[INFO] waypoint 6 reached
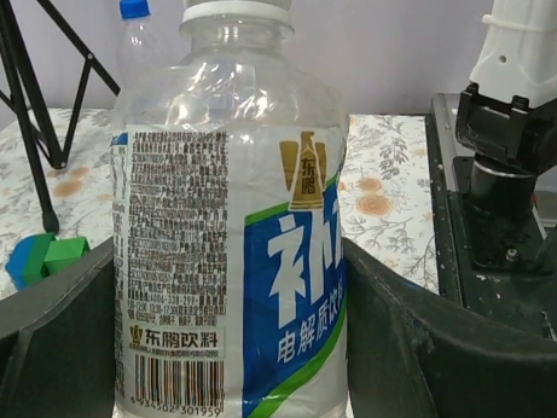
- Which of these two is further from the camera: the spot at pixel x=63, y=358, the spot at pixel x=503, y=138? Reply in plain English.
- The farther one is the spot at pixel x=503, y=138.
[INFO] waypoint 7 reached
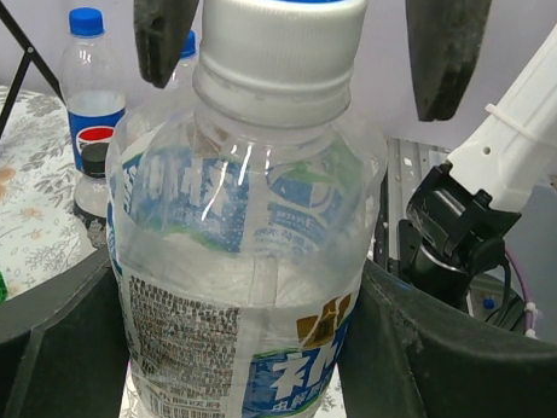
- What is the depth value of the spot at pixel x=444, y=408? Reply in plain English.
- Close to 6.8 centimetres.
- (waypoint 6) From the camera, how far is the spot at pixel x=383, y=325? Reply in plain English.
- 10.0 centimetres from the camera.
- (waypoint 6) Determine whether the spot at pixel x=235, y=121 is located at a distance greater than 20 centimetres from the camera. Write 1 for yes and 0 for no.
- 0
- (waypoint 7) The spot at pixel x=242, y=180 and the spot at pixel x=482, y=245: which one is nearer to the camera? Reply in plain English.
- The spot at pixel x=242, y=180.
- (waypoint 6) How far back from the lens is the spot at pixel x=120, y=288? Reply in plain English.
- 11.1 centimetres.
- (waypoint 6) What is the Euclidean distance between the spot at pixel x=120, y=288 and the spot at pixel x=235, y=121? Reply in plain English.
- About 4.8 centimetres.
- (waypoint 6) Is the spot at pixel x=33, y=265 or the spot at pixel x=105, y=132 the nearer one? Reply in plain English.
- The spot at pixel x=33, y=265 is nearer.
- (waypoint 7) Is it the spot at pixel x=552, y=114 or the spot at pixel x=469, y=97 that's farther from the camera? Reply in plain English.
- My answer is the spot at pixel x=469, y=97.
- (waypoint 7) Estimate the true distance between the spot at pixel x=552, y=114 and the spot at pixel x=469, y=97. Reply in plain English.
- About 34.0 centimetres.
